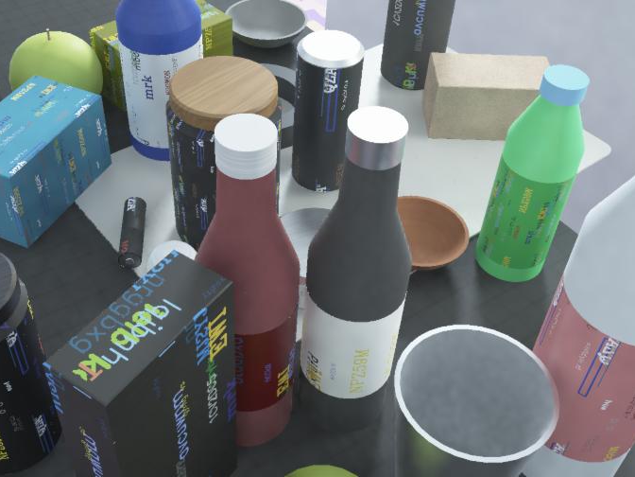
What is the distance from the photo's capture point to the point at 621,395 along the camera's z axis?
438mm

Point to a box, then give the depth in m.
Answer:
(153,379), 0.362 m

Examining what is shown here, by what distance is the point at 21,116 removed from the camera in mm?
638

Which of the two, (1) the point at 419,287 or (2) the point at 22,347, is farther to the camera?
(1) the point at 419,287

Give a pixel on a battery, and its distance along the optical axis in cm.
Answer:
[132, 233], 63.0 cm

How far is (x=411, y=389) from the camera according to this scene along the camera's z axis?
483 mm

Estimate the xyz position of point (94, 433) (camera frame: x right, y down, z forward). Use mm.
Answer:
(-101, 89, 363)

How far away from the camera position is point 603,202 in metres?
0.41

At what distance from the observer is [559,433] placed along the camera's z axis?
1.568 ft

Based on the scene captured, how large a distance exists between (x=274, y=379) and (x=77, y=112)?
0.989 feet

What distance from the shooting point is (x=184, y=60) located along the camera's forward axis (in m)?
0.66

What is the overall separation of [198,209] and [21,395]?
20.2 centimetres

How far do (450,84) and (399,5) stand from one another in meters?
0.10

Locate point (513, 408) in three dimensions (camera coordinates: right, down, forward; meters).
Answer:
(0.117, 0.102, 0.484)

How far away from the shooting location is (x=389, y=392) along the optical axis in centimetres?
56.2

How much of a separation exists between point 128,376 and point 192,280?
2.41 inches

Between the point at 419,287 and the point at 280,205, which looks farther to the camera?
the point at 280,205

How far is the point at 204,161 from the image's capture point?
567 mm

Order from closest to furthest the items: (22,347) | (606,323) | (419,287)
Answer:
(606,323) < (22,347) < (419,287)

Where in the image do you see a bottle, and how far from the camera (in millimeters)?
(534, 178), 572 millimeters

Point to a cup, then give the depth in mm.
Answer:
(471, 405), 508 mm
